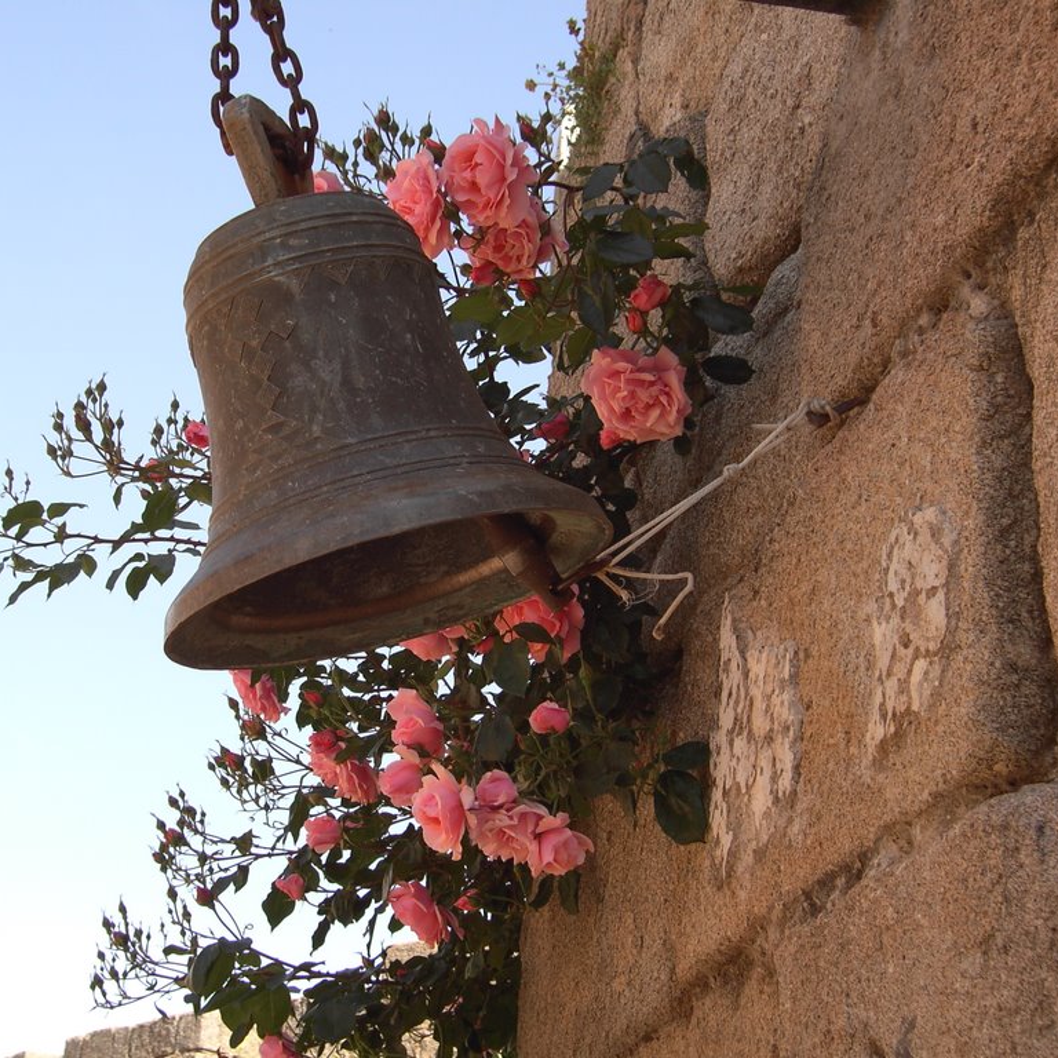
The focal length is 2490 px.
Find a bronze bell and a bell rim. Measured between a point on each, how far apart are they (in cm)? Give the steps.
Bronze bell: pixel (350, 448), depth ~ 161.5 cm
Bell rim: pixel (353, 532), depth ~ 153.1 cm
Difference across the image ~ 5.5 cm
Depth difference = 161.5 - 153.1 = 8.4 cm
Distance = sqrt(difference across the image**2 + depth difference**2) = sqrt(5.5**2 + 8.4**2) = 10.0 cm
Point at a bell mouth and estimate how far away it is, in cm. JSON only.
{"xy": [376, 577], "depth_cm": 179.0}
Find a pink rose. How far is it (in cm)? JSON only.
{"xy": [637, 396], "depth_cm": 180.7}
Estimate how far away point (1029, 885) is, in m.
1.313
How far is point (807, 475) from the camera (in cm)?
163.0
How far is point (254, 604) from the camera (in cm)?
174.7
